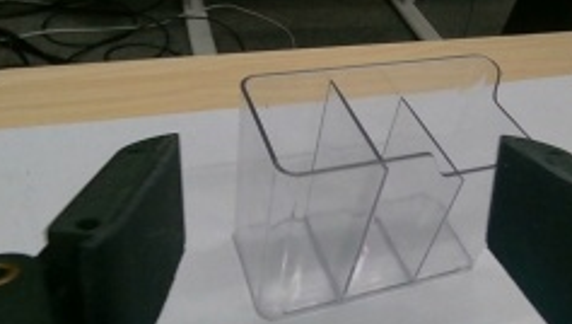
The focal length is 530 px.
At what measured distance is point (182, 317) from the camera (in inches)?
10.00

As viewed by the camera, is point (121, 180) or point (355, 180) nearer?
point (121, 180)

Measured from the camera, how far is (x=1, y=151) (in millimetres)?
319

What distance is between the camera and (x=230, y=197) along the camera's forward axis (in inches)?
12.26

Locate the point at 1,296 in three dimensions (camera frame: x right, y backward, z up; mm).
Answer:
(-35, -66, -17)

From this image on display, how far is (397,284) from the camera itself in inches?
10.77

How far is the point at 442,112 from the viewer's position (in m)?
0.268

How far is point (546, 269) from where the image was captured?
9.0cm

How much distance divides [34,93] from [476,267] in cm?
32.7

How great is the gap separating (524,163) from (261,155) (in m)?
0.123

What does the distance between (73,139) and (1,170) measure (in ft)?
0.147

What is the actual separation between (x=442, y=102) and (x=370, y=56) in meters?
0.219

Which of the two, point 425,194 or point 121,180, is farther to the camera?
point 425,194

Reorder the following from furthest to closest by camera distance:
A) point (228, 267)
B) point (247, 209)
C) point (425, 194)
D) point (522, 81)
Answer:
point (522, 81) → point (228, 267) → point (247, 209) → point (425, 194)

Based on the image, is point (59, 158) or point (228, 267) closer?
point (228, 267)

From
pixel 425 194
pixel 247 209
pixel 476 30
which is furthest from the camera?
pixel 476 30

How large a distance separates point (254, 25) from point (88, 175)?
4.589ft

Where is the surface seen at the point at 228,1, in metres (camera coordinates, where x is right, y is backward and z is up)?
(-0.187, -1.720, 0.523)

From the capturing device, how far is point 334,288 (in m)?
0.257

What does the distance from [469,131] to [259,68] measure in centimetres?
21.7

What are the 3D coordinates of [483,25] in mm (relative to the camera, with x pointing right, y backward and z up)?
(674, -1758, 464)

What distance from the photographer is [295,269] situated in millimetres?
236

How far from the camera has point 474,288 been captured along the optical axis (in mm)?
282
